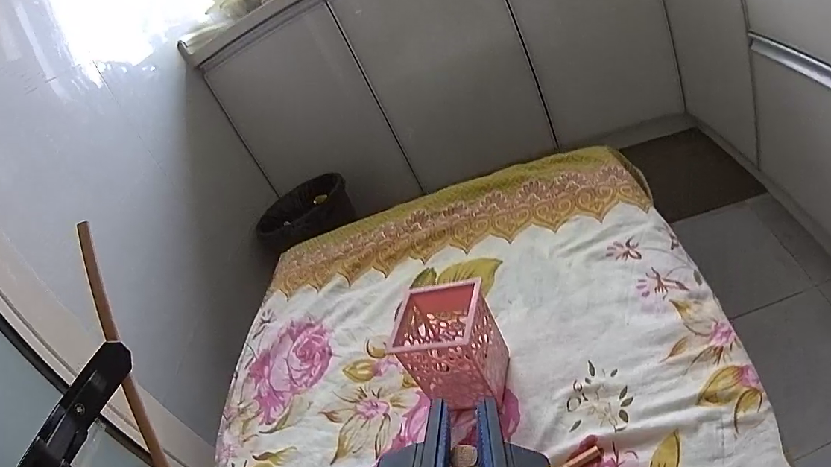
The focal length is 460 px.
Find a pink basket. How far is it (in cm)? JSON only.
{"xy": [449, 342], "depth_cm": 37.2}
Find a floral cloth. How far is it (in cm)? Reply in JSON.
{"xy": [627, 359], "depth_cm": 40.9}
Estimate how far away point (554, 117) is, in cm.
116.1
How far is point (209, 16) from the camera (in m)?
1.06
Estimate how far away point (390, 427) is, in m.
0.46
